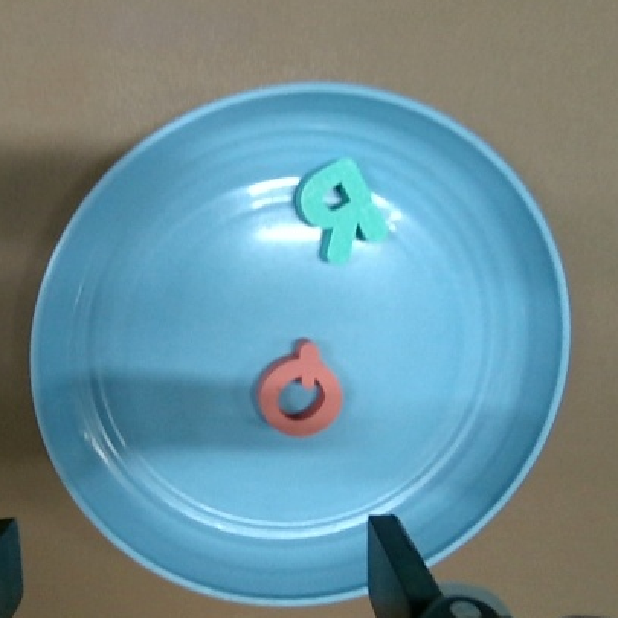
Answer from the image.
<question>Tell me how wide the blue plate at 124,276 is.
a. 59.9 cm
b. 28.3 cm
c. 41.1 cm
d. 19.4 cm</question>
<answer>d</answer>
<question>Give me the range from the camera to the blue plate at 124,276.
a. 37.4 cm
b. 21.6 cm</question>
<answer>b</answer>
